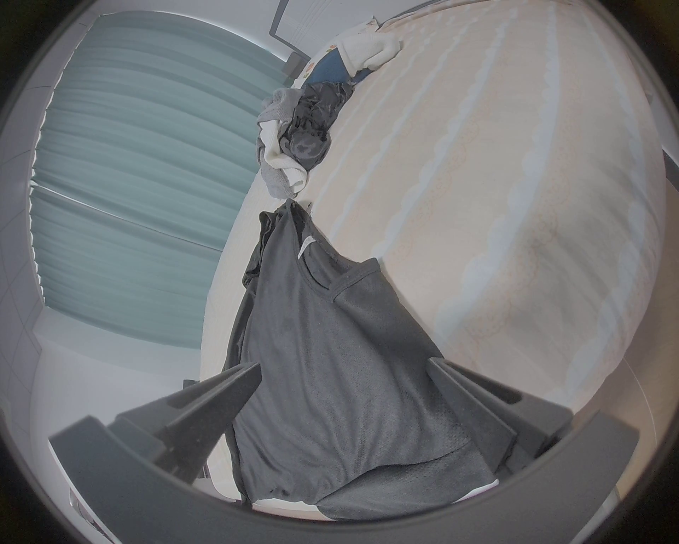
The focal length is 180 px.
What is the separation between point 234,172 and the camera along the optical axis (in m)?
1.257

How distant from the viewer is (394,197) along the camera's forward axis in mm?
155

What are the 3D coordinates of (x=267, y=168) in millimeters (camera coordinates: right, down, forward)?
(-145, -210, 328)

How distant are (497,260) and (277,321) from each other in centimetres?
25.0

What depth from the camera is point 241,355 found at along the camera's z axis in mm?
325

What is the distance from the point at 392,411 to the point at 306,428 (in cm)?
10.5

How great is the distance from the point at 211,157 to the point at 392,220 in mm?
1648

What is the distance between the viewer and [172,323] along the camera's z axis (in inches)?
67.19

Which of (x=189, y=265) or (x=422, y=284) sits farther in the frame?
(x=189, y=265)

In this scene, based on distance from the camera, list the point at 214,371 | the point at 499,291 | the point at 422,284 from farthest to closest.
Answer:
the point at 214,371, the point at 422,284, the point at 499,291

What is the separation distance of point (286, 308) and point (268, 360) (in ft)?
0.280

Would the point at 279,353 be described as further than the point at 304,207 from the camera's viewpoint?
No

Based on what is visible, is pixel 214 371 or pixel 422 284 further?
pixel 214 371

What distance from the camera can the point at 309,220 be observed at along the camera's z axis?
0.259m

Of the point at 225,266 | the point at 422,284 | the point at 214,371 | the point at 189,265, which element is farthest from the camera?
the point at 189,265

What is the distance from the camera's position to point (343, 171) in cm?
23.4

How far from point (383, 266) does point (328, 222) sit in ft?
0.358

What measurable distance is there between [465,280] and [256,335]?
30.8 centimetres

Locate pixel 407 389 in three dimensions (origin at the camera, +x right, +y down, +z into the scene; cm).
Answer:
(4.2, 7.1, 9.6)

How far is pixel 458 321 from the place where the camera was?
9.4cm

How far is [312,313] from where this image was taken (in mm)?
194

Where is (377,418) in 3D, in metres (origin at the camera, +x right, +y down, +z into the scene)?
(0.027, 0.101, 0.106)

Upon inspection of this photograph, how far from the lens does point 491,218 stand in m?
0.090
